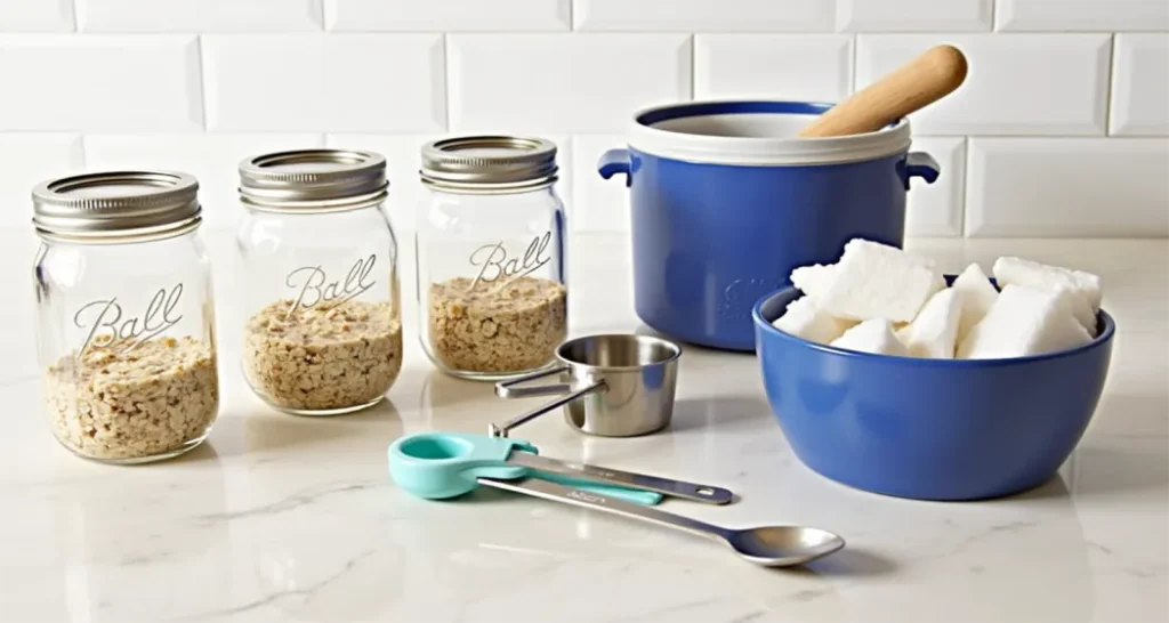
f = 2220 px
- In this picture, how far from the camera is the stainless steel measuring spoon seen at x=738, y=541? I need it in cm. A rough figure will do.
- about 91 cm
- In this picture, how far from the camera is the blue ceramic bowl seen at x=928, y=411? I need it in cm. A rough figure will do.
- about 94 cm
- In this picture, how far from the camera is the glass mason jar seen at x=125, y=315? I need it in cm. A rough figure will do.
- about 103 cm
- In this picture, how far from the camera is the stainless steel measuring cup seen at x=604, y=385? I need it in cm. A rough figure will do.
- about 105 cm
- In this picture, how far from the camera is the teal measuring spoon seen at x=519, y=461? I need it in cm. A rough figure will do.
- about 98 cm
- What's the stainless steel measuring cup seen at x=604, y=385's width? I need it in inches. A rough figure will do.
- about 2 in
